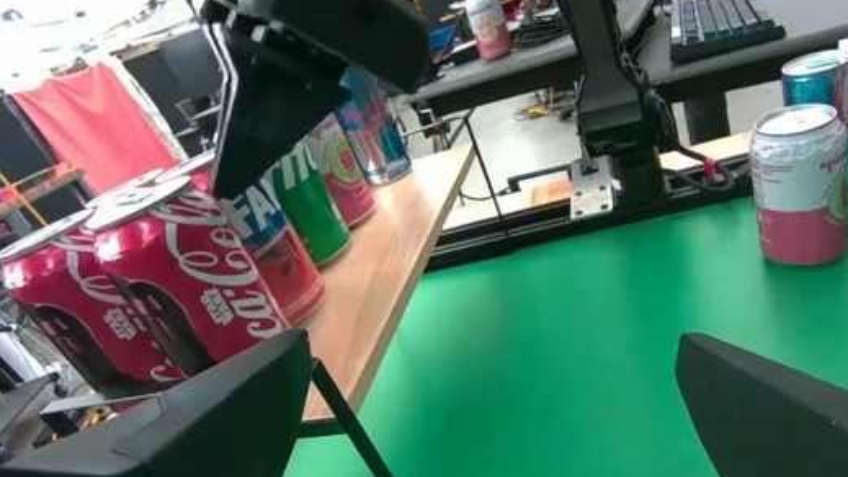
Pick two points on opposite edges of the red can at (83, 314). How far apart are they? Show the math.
Real size ~ 10.3 cm
Opposite edges: (38, 231), (128, 394)
Apparent size = sqrt((128 - 38)**2 + (394 - 231)**2) = 186 px
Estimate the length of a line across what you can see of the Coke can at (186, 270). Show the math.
Real size ~ 6.1 cm
Opposite edges: (135, 303), (239, 238)
Apparent size = sqrt((239 - 135)**2 + (303 - 238)**2) = 123 px
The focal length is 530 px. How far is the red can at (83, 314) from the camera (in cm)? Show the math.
Distance = focal length * real size / apparent size = 530 * 10.3 / 186 = 29.3 cm
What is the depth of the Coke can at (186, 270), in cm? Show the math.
Distance = focal length * real size / apparent size = 530 * 6.1 / 123 = 26.3 cm
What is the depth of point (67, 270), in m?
0.283
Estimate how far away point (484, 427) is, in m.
0.427
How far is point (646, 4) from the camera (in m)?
0.989
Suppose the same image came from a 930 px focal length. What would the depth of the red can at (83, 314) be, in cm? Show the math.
Distance = focal length * real size / apparent size = 930 * 10.3 / 186 = 51.5 cm
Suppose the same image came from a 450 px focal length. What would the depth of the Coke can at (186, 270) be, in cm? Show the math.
Distance = focal length * real size / apparent size = 450 * 6.1 / 123 = 22.3 cm
